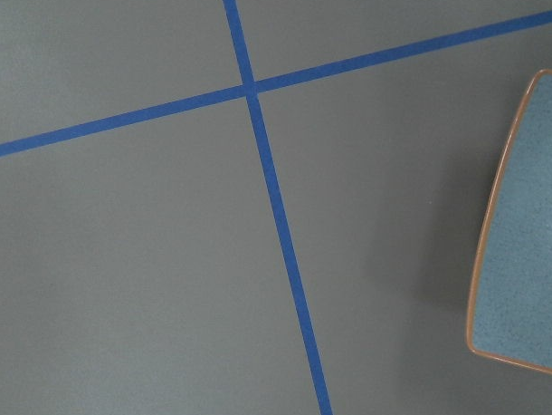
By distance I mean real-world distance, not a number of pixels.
Please give distance of the point at 186,216 from the point at 52,11. A rough figure will do. Answer in a sentence.
My estimate is 21 cm.

How much distance separates the camera from the point at 278,265? A rough figure will do. Tell me briefly.
36 cm or so.

So is the point at 200,243 further from the camera than 89 cm, would you say?
No.

